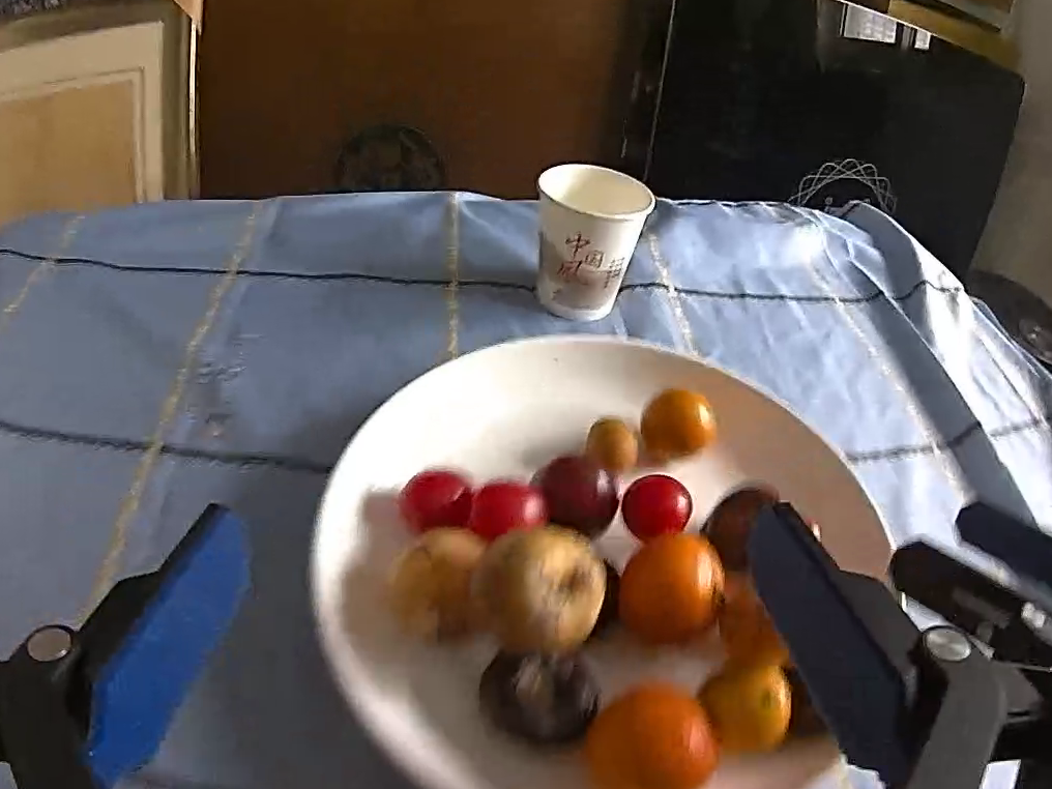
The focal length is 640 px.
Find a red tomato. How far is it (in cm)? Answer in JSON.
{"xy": [653, 503], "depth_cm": 25.7}
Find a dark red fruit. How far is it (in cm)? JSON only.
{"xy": [579, 494], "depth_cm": 25.7}
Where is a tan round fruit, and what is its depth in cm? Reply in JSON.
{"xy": [538, 583], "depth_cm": 19.5}
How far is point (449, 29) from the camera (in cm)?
106.9
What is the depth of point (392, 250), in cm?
45.5
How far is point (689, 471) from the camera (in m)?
0.315
